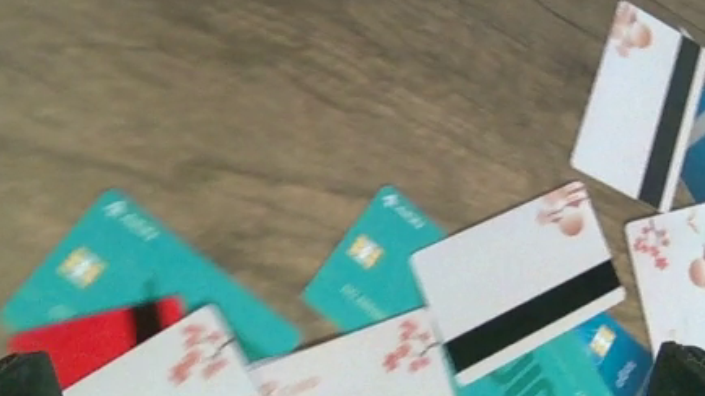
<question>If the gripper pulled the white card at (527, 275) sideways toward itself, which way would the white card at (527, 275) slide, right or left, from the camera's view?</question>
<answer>Left.</answer>
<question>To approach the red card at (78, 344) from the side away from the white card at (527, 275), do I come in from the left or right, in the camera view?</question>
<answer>Left.</answer>
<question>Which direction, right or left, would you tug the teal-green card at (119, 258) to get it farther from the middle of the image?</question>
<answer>Left.</answer>
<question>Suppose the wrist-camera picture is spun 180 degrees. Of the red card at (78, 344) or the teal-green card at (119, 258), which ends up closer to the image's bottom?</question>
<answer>The teal-green card.</answer>
